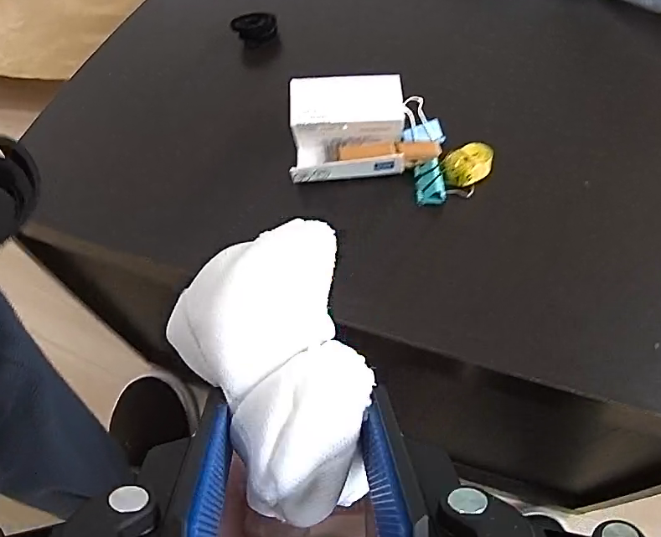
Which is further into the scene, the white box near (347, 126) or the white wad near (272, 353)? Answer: white box
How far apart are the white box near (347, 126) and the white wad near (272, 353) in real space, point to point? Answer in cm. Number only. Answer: 20.5
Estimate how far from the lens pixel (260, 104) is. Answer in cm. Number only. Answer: 35.3
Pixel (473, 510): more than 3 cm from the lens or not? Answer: yes
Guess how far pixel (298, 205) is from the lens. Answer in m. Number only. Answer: 0.301
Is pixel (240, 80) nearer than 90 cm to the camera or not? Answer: yes
